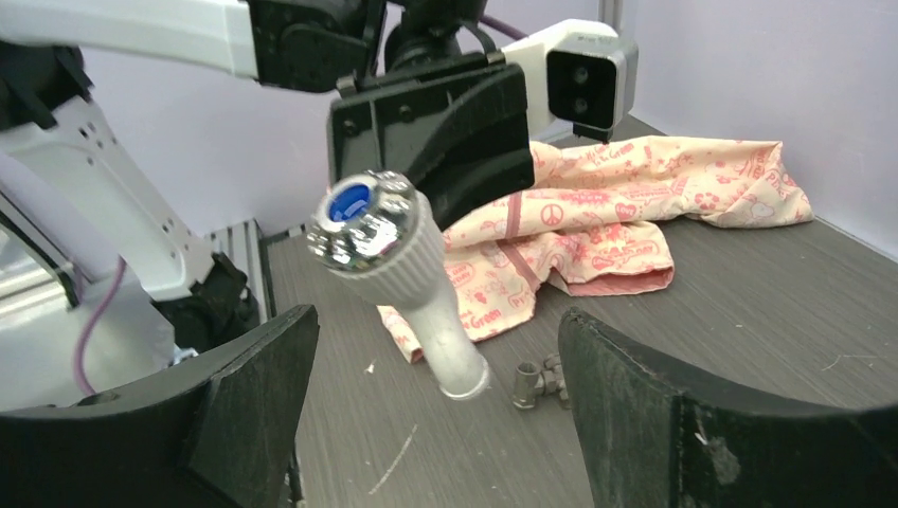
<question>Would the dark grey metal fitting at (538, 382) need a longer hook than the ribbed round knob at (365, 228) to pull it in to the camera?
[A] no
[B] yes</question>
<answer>[B]</answer>
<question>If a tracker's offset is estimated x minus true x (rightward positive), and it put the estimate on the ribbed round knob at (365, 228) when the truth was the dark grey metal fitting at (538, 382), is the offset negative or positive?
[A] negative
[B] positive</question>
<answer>[A]</answer>
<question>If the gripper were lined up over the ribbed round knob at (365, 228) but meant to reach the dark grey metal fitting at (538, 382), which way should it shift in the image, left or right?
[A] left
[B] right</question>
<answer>[B]</answer>
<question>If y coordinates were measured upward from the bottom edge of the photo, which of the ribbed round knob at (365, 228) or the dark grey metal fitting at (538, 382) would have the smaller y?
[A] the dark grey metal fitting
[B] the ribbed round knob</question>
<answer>[A]</answer>
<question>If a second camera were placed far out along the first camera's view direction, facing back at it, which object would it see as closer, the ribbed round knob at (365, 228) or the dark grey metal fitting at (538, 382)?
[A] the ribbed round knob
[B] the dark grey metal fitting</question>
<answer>[B]</answer>
